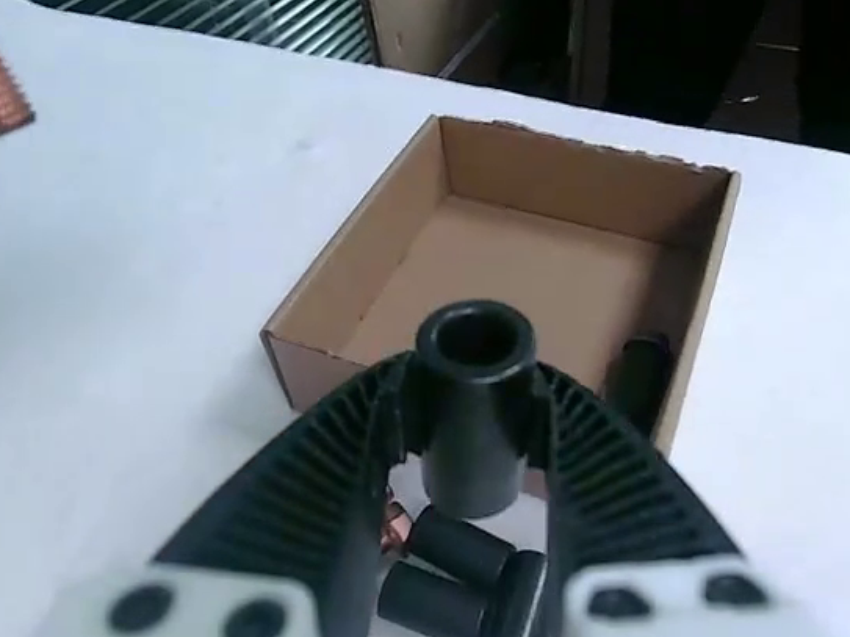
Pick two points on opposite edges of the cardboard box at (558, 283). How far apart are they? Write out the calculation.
Physical size ≈ 15.7 cm
Edges: (316, 257), (708, 300)
Size in the image = √((708 − 316)² + (300 − 257)²) = 394 px
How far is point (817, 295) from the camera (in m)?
0.325
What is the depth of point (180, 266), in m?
0.354
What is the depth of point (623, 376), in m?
0.289
